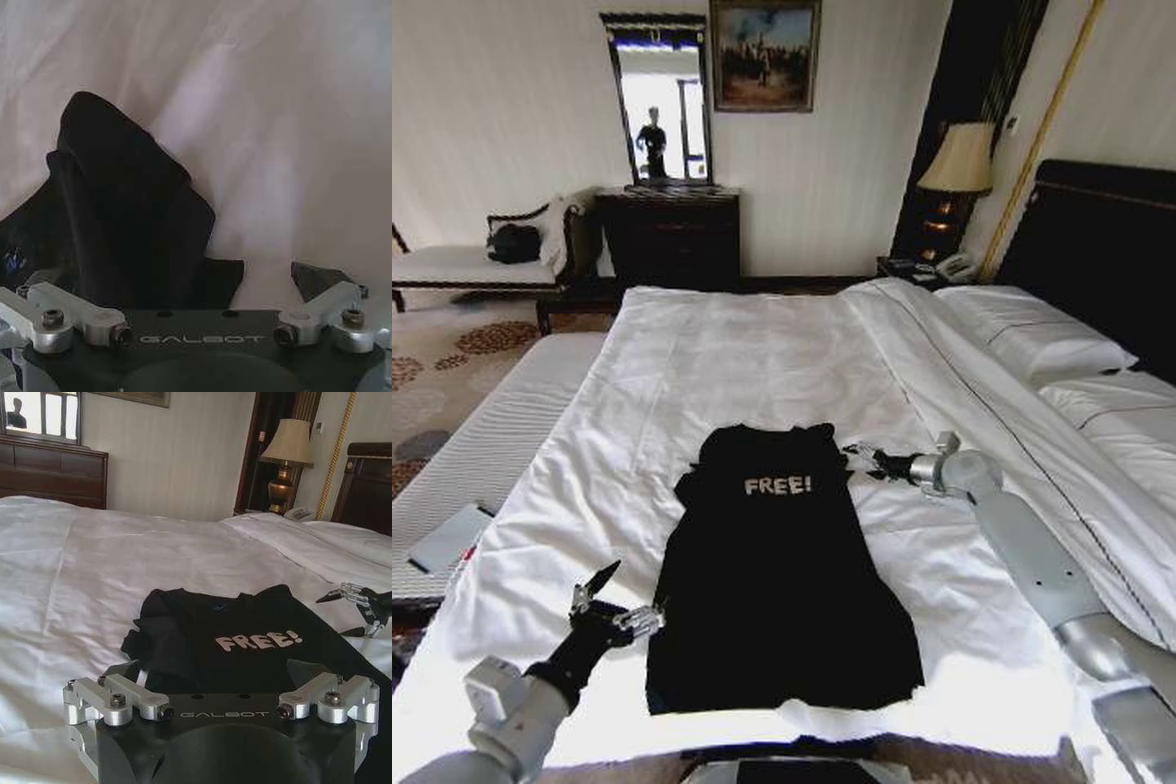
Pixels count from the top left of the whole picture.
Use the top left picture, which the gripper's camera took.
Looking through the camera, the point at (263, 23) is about 25.7 cm away.
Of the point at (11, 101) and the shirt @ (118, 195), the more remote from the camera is the point at (11, 101).
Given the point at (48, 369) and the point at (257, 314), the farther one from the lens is the point at (257, 314).
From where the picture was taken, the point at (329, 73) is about 22.2 cm away.
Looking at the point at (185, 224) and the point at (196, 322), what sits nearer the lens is the point at (196, 322).
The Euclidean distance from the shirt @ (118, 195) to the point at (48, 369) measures 16.7 cm.
